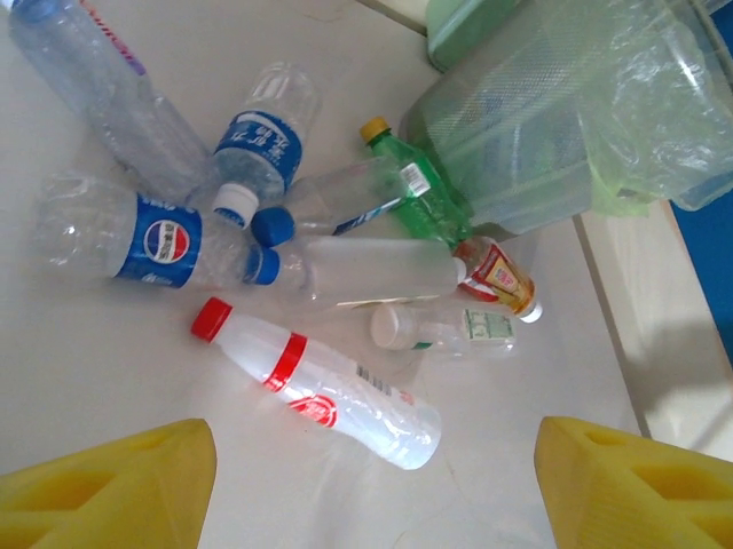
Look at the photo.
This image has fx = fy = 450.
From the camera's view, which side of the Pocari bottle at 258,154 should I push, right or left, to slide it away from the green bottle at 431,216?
right
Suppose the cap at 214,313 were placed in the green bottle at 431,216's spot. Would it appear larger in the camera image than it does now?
no
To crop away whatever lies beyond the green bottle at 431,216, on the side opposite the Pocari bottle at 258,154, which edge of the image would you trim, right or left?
right
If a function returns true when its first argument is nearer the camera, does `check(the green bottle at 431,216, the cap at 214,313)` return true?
no
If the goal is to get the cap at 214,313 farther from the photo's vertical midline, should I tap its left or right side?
right
